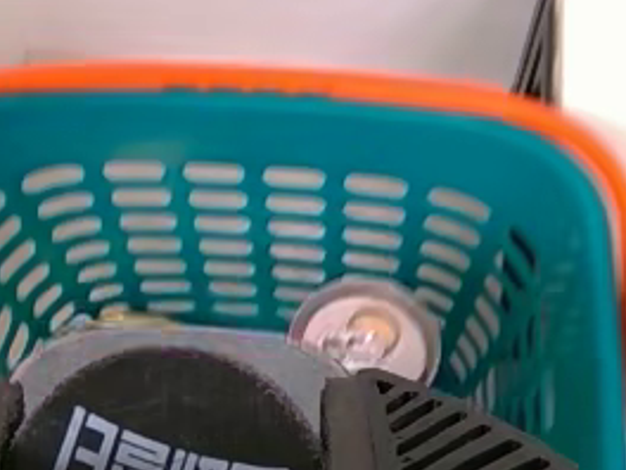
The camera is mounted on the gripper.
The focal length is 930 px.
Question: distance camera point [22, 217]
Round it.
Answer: 0.40 m.

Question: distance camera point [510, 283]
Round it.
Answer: 0.37 m.

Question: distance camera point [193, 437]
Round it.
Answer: 0.10 m.

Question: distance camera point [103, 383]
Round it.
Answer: 0.11 m.

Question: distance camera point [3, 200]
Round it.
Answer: 0.39 m.

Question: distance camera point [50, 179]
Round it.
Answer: 0.39 m.

